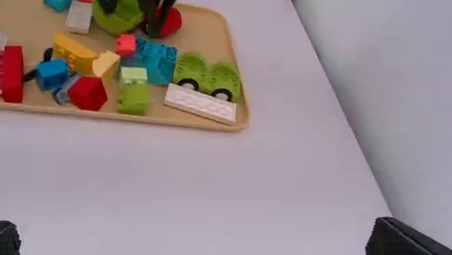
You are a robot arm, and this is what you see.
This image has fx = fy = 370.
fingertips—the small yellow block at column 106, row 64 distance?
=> About 0.391 meters.
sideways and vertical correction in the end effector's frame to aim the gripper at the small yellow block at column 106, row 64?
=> 0.112 meters left, 0.081 meters down.
